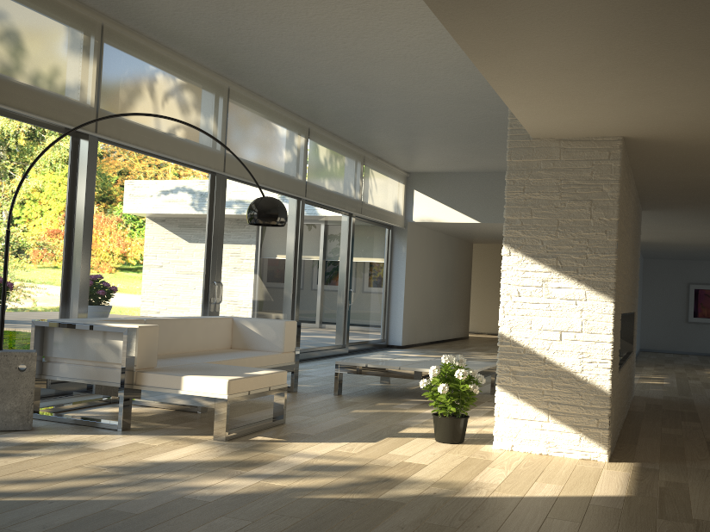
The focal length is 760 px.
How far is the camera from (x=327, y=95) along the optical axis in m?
8.30

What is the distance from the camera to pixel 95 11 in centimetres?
609

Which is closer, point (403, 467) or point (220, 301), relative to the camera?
point (403, 467)

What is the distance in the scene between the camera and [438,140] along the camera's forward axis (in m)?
10.4

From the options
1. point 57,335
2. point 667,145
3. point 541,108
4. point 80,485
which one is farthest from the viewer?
point 57,335

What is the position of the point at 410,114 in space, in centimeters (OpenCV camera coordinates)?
(65, -178, 897)

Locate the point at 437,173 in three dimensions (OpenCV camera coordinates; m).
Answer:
(1.41, -1.58, 13.03)

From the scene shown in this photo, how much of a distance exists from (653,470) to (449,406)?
1.26 meters

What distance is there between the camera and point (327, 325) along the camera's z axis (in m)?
10.8

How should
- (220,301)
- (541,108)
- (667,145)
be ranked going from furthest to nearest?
(220,301)
(667,145)
(541,108)

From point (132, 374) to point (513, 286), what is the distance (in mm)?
2458

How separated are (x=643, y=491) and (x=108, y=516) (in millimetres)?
2558

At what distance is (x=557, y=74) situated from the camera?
3.39 meters

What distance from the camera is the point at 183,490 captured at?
11.4ft

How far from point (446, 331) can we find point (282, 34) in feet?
33.5

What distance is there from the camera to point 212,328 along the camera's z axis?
21.7ft

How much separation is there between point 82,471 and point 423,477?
1.69m

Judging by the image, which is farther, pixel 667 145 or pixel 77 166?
pixel 77 166

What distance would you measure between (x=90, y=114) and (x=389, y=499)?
413 cm

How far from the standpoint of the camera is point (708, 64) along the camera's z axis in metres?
3.12

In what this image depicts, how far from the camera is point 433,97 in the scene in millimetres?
8137

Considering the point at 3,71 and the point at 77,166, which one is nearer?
the point at 3,71

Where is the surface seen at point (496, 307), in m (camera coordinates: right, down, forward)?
(3.70, 1.09, 19.82)
